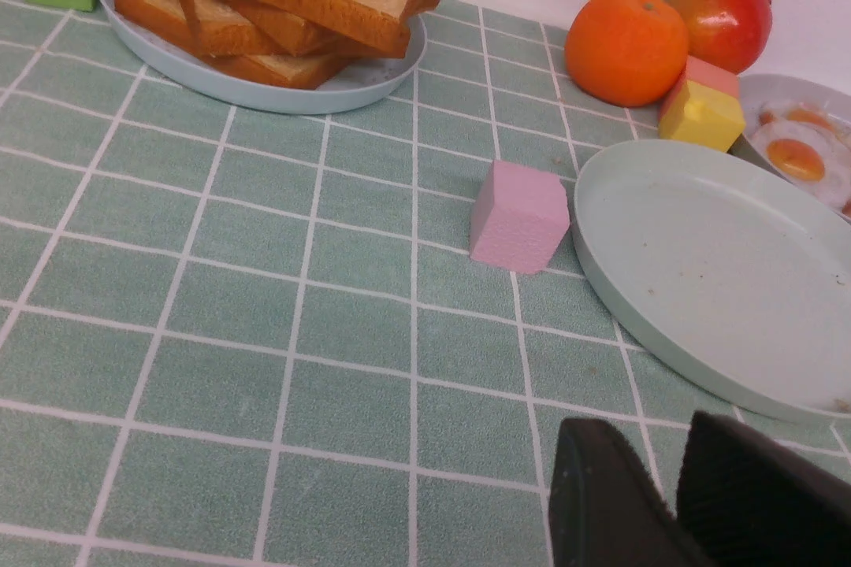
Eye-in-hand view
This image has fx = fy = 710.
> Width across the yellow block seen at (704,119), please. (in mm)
~43 millimetres
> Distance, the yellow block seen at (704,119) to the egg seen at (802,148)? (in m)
~0.090 metres
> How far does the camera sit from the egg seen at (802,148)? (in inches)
~17.6 inches
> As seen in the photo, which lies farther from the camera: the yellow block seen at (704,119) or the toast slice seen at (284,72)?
the yellow block
